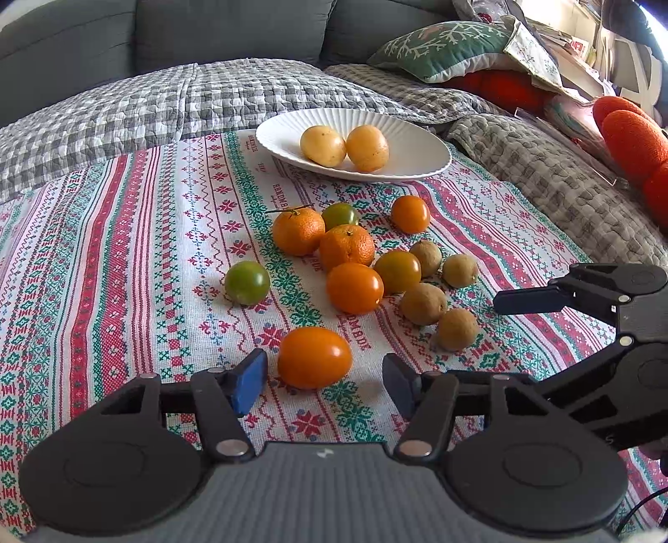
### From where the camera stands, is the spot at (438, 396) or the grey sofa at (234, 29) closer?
The spot at (438, 396)

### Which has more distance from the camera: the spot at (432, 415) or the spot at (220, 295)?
The spot at (220, 295)

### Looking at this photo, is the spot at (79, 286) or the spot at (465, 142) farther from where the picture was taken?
The spot at (465, 142)

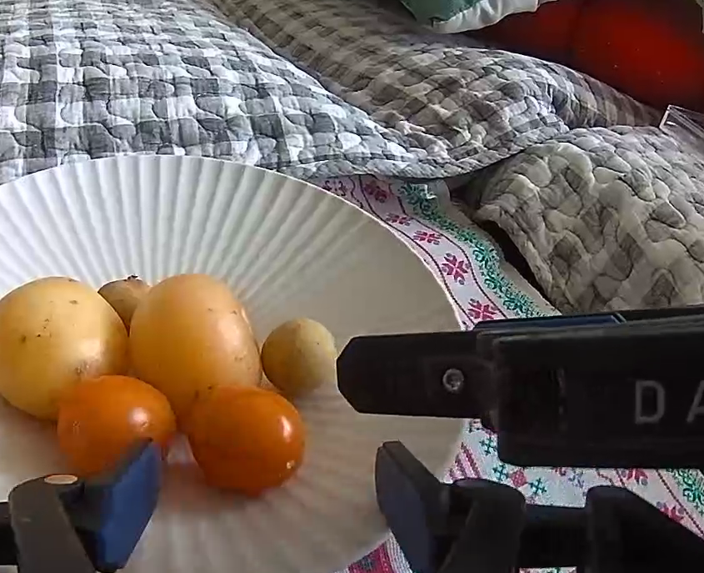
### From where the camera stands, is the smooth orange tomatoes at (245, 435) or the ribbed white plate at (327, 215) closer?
The smooth orange tomatoes

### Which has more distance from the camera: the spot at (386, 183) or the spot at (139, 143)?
The spot at (386, 183)

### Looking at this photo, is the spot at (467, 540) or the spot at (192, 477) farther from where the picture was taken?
The spot at (192, 477)

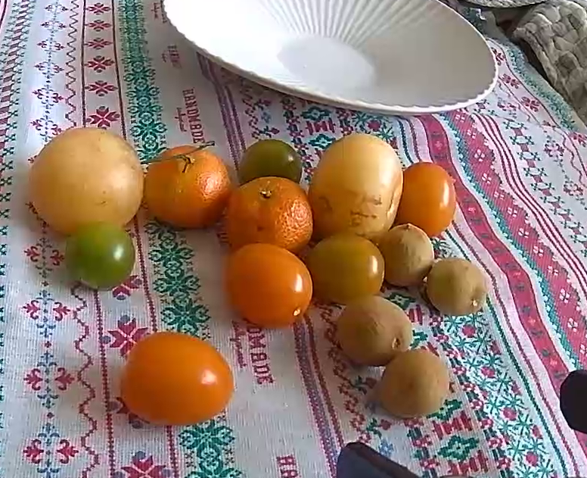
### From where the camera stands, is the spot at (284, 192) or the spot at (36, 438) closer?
The spot at (36, 438)

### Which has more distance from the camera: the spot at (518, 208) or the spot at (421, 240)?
The spot at (518, 208)

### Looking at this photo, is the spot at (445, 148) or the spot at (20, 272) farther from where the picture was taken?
The spot at (445, 148)

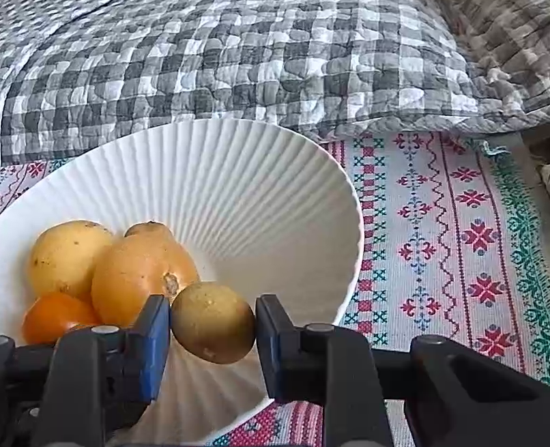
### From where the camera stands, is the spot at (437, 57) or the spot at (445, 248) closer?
The spot at (445, 248)

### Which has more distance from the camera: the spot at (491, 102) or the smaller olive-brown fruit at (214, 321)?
The spot at (491, 102)

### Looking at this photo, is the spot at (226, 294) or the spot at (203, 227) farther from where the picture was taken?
The spot at (203, 227)

